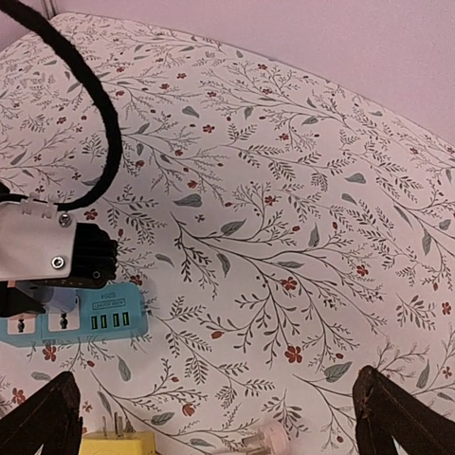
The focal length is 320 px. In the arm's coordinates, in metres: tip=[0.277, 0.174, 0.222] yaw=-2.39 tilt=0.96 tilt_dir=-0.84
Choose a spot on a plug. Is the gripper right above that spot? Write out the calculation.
Plug: at (123, 441)
Spot straight below the gripper: (212, 395)
Offset right in the picture ≈ -0.069 m
Offset up in the picture ≈ -0.041 m
Picture right, in the arm's axes = (cos(yaw), sin(yaw)) = (cos(-2.39), sin(-2.39)) = (-0.731, -0.683)
Picture up, in the arm's axes = (-sin(yaw), cos(yaw)) = (0.683, -0.731)
Move = offset right * picture right + offset up * picture up = -0.069 * (-0.731, -0.683) + (-0.041) * (0.683, -0.731) = (0.022, 0.077) m
Target = tip + move = (0.277, 0.174) + (0.022, 0.077) = (0.299, 0.251) m
Distance to move = sqrt(0.022^2 + 0.077^2) = 0.080 m
Lined up (within 0.02 m)? 0.080 >= 0.02, so no
